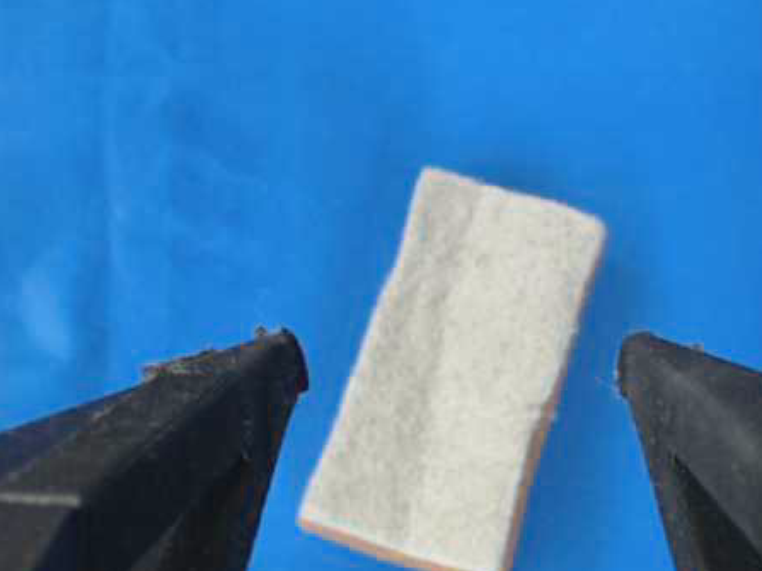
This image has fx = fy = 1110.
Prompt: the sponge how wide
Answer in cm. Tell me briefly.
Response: Roughly 6 cm.

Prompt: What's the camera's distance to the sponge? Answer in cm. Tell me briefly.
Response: 29 cm from the camera.

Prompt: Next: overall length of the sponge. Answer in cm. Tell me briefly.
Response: About 11 cm.

